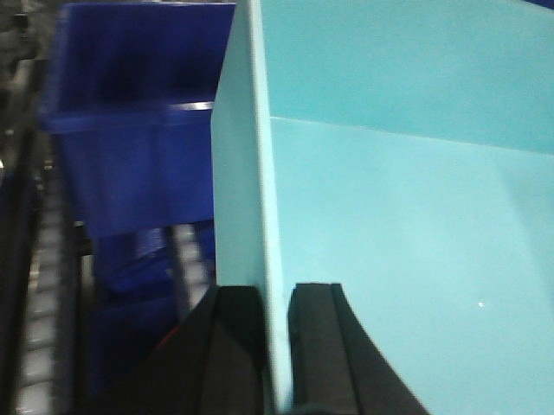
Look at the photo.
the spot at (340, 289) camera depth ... 4.2 in
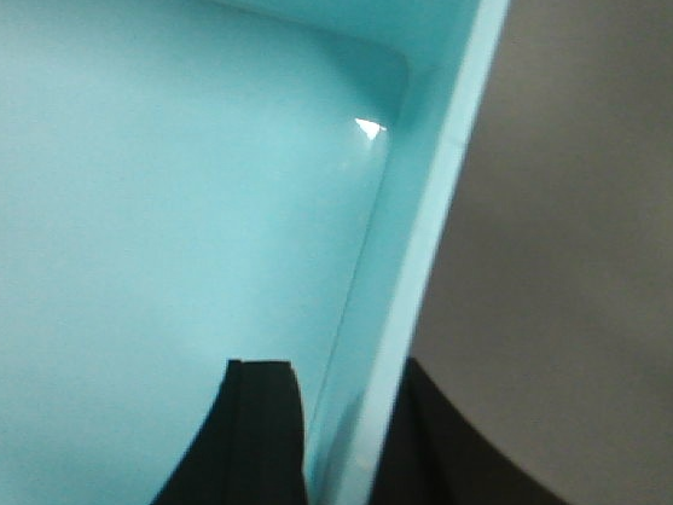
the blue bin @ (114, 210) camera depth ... 6.4 in
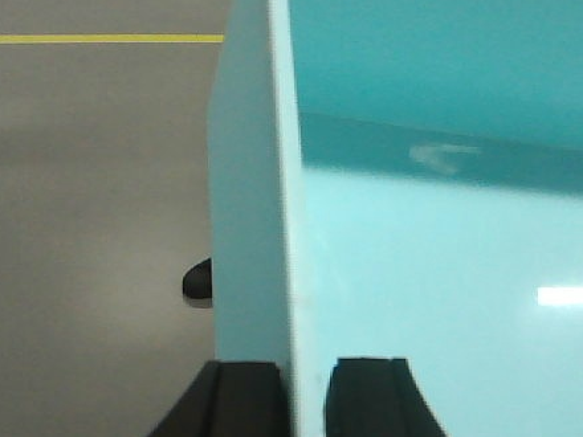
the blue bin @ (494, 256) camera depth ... 8.7 in
